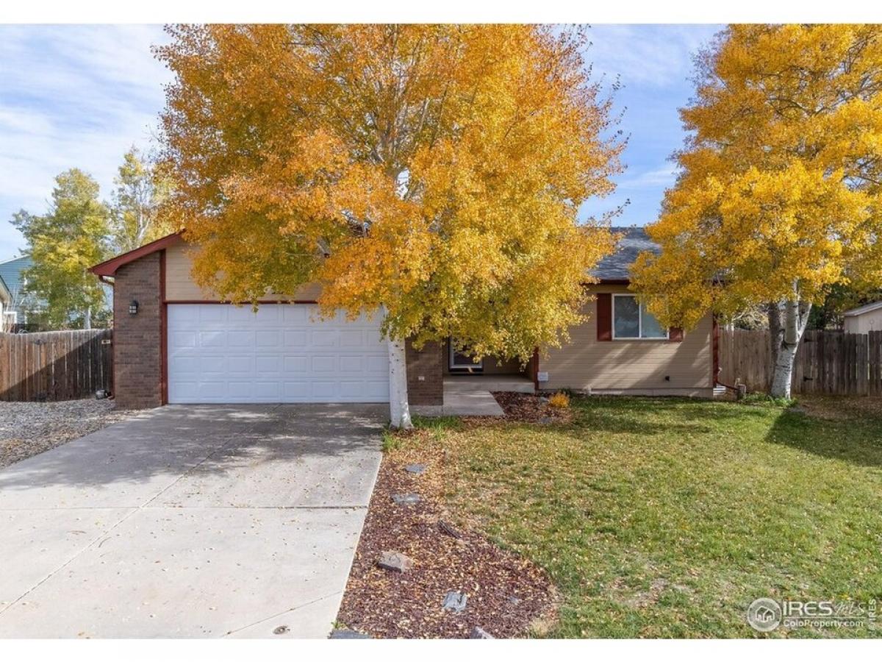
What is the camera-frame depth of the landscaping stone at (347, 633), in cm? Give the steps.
Edge pixels: (328, 637), (371, 637)
Real size across the view ≈ 24.7 cm
Apparent size = 371 - 328 = 43 px
Focal length ≈ 580 px
Distance = focal length × real size / apparent size = 580 × 24.7 / 43 = 333.2 cm
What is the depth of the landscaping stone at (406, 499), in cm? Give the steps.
Edge pixels: (392, 500), (420, 499)
Real size across the view ≈ 28.3 cm
Apparent size = √((420 - 392)² + (500 - 499)²) = 28 px
Distance = focal length × real size / apparent size = 580 × 28.3 / 28 = 586.2 cm
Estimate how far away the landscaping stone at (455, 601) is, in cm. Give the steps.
Edge pixels: (442, 602), (467, 602)
Real size across the view ≈ 15.7 cm
Apparent size = 467 - 442 = 25 px
Distance = focal length × real size / apparent size = 580 × 15.7 / 25 = 364.2 cm
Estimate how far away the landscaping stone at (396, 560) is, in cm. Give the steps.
Edge pixels: (378, 558), (412, 565)
Real size across the view ≈ 25.5 cm
Apparent size = √((412 - 378)² + (565 - 558)²) = 35 px
Distance = focal length × real size / apparent size = 580 × 25.5 / 35 = 422.6 cm
